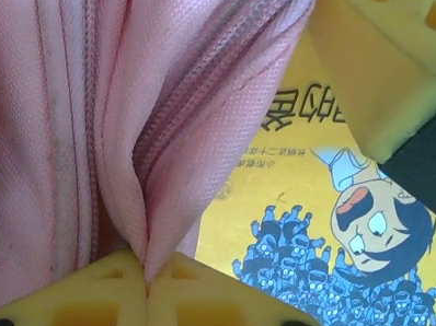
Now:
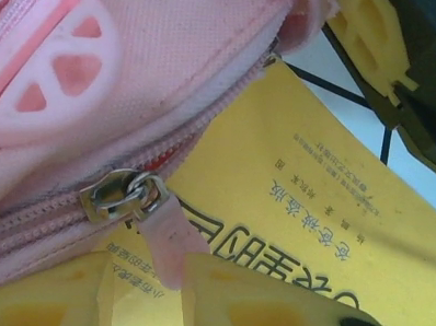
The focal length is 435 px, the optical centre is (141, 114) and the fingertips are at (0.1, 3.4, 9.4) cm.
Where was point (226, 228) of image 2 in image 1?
[301, 91]
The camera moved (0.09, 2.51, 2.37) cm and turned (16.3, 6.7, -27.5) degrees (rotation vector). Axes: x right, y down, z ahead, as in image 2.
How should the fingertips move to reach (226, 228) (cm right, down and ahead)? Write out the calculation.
Same point in image 1: (301, 91)
Lens distortion: small
Corrected for the turn = (301, 91) rotated by (-16.3, -6.7, 27.5) degrees = (216, 277)
Shift in y = 277 - 228 = 49 px
Pixels from centre = 277 - 114 = 163 px
Depth = (focal length · move down - pixels from centre · move ahead) / shift = (435 · 2.51 - 163 · 2.37) / 49 = (1091.85 - 386.31) / 49 = 705.54 / 49 = 14.4 cm
Right of the camera = (x - centre x) · depth / focal length = (226 - 141) · 14.4 / 435 = 2.8 cm
Down from the camera = (y - centre y) · depth / focal length = (228 - 114) · 14.4 / 435 = 3.8 cm
From the fingertips = (right, down, depth) - fingertips = (2.8, 3.8, 14.4) - (0.1, 3.4, 9.4) = (2.7, 0.4, 5.0) cm
Would closing now pinch that exact spot? no
